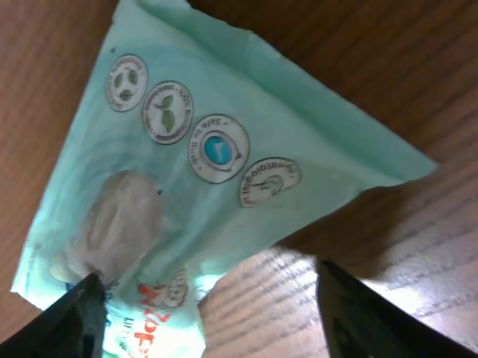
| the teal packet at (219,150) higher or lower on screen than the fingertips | higher |
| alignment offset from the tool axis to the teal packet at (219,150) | right by 0.4 cm, then up by 4.6 cm |
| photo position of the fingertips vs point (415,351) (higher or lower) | higher |
